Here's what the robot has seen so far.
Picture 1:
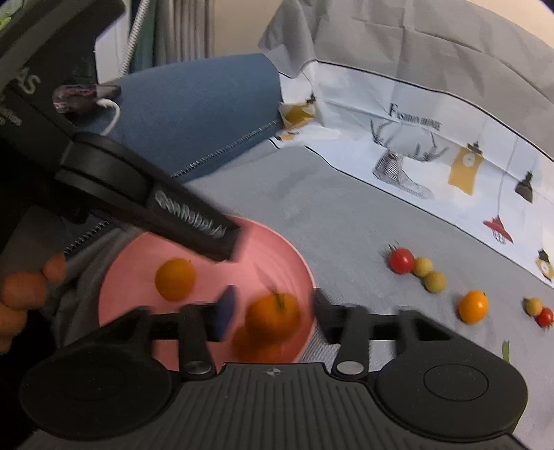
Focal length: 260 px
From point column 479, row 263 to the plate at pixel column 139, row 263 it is 17.4in.
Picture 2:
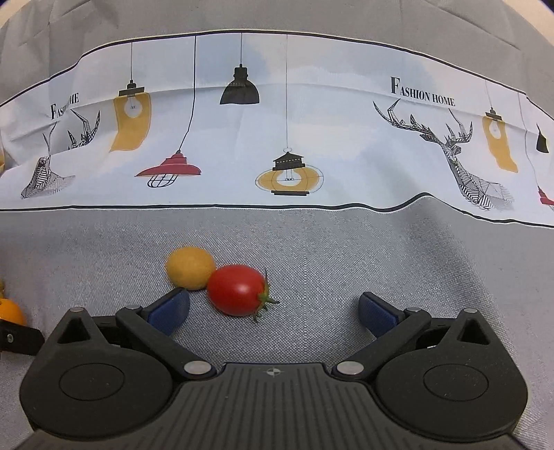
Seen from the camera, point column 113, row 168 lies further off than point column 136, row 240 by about 3.8in.
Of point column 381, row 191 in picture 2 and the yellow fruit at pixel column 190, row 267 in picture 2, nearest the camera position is the yellow fruit at pixel column 190, row 267 in picture 2.
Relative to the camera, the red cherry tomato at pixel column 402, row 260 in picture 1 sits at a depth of 10.8in.
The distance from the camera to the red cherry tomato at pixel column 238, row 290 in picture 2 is 5.2in.
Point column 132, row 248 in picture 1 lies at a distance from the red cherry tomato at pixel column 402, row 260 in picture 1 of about 11.7in.
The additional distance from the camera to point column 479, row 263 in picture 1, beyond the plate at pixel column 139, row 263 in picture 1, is 2.2in.
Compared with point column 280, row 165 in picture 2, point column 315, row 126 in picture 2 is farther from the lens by 2.1in.
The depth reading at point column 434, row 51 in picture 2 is 11.7in.
